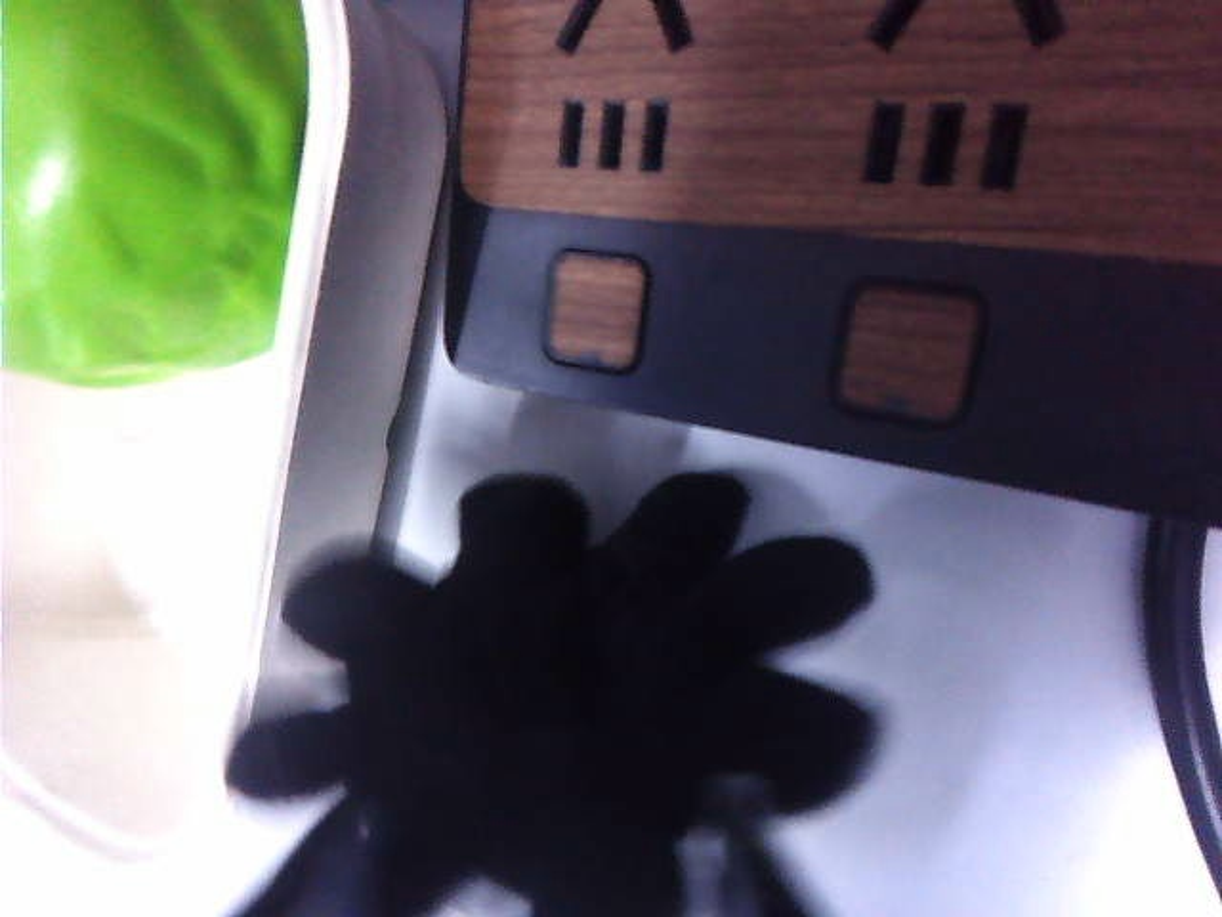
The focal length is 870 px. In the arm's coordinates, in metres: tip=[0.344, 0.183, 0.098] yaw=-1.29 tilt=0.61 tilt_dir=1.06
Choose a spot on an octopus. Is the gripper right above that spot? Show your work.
Octopus: pixel (592, 669)
Going straight down, the gripper lands at: (636, 713)
Gap right in the image ≈ -0.008 m
Gap up in the image ≈ 0.004 m
Image right, in the arm's axes = (cos(yaw), sin(yaw)) = (cos(-1.29), sin(-1.29)) = (0.277, -0.961)
Image up, in the arm's axes = (-sin(yaw), cos(yaw)) = (0.961, 0.277)
Move = gap right · image right + gap up · image up = -0.008 · (0.277, -0.961) + 0.004 · (0.961, 0.277) = (0.002, 0.009) m
Target = tip + move = (0.344, 0.183) + (0.002, 0.009) = (0.346, 0.192) m
Distance to move = √(0.002² + 0.009²) = 0.009 m
Lined up (within 0.02 m)? 0.009 < 0.02, so yes
